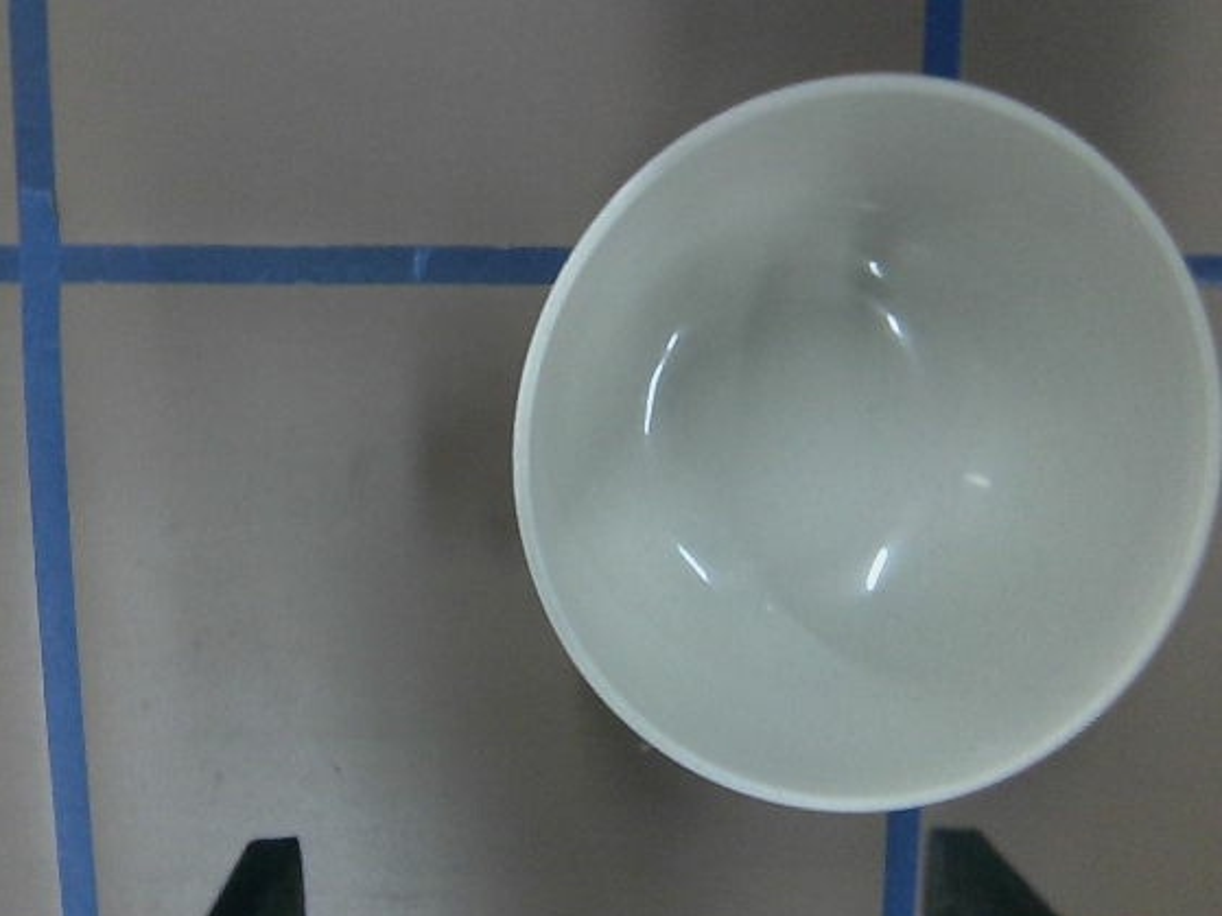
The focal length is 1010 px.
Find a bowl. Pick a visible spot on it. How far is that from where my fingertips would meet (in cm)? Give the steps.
Where the fingertips would meet: pixel (606, 855), depth ≈ 16.0 cm
Bowl: pixel (864, 433), depth ≈ 26.9 cm
Ahead = object depth - fingertip depth = 26.9 - 16.0 = 10.9 cm
Right of the fingertips ≈ 7.7 cm
Down from the fingertips ≈ -7.3 cm
Straight-line distance = √(ahead² + right² + down²) = √(10.9² + 7.7² + (-7.3)²) = 15.2 cm
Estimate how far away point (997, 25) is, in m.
0.26
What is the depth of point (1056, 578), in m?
0.24
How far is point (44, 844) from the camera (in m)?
0.28
